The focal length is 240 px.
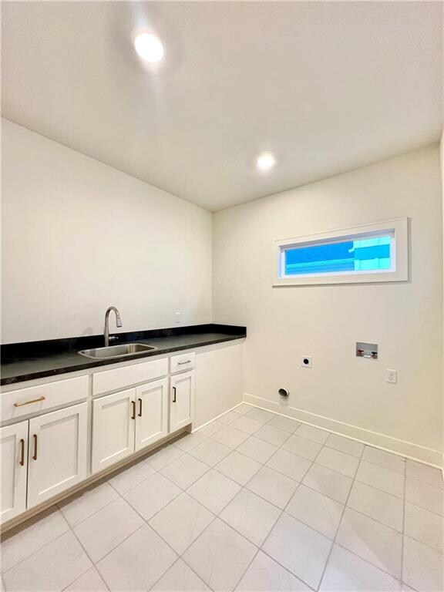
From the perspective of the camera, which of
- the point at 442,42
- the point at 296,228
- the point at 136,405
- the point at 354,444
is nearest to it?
the point at 442,42

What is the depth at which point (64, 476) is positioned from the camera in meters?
1.46

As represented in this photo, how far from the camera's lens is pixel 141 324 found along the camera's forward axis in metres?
2.55

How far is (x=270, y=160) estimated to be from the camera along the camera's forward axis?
217cm

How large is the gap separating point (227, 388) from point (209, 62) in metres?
2.74

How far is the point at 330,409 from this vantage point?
93.6 inches

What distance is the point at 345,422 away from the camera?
2.28 meters

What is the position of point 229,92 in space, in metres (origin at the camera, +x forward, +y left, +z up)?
(1.45, -0.04, 1.23)

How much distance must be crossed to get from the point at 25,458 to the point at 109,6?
2.21 m

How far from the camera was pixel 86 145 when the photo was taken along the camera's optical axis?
1979mm

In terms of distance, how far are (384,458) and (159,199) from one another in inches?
129

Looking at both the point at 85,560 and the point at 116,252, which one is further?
the point at 116,252

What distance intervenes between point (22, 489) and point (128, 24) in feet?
7.79

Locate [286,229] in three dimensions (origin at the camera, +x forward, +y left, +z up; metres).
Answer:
(2.69, -0.72, 0.75)

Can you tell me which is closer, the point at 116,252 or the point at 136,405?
the point at 136,405

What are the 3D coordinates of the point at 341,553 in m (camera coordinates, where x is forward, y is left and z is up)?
(1.21, -0.60, -1.30)

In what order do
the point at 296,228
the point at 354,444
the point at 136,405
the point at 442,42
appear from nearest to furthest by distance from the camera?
the point at 442,42, the point at 136,405, the point at 354,444, the point at 296,228

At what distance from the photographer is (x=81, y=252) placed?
2.08 m

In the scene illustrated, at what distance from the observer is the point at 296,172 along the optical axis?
7.66ft

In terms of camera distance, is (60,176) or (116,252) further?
(116,252)

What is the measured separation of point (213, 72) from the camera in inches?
51.9

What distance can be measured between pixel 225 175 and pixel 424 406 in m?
2.69

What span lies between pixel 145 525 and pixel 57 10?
2.56m
